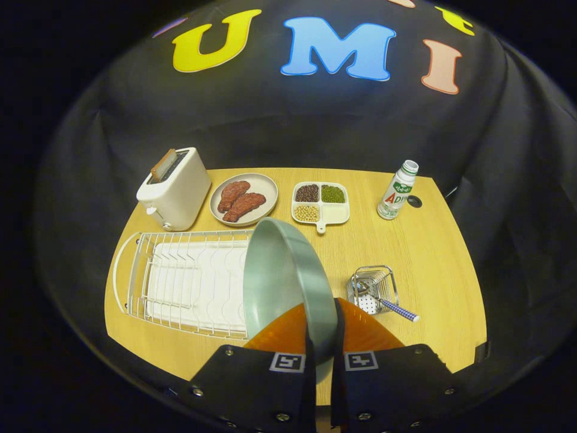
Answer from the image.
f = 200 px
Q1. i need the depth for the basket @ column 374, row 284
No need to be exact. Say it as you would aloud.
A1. Thirty-five centimetres.

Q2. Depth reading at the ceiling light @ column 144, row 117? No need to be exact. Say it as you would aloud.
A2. Not in view.

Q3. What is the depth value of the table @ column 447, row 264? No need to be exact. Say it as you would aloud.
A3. Thirty-six centimetres.

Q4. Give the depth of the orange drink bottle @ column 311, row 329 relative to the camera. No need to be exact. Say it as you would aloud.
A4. Not in this picture.

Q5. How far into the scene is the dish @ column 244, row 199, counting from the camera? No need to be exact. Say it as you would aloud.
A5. Fifty-four centimetres.

